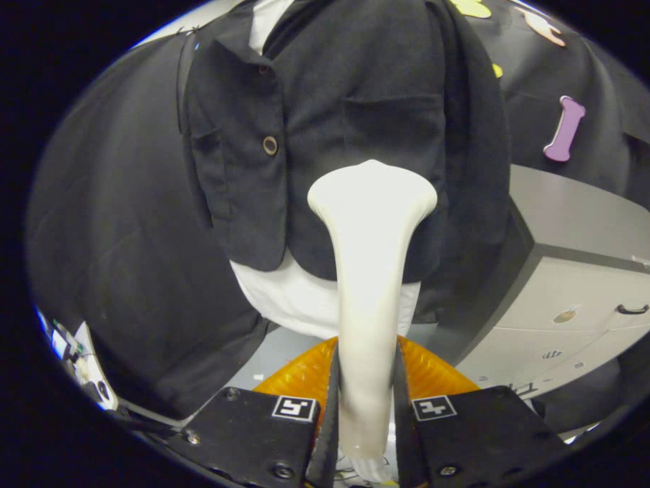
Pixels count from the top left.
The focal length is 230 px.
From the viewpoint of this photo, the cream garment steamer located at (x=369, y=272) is 0.13 m away.
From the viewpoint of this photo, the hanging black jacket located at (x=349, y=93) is 0.17 m away.
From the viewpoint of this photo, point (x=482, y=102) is 0.15 m away.
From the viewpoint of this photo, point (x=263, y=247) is 0.31 m away.
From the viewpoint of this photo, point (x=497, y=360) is 0.28 m away.
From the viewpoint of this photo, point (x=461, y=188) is 0.22 m away.
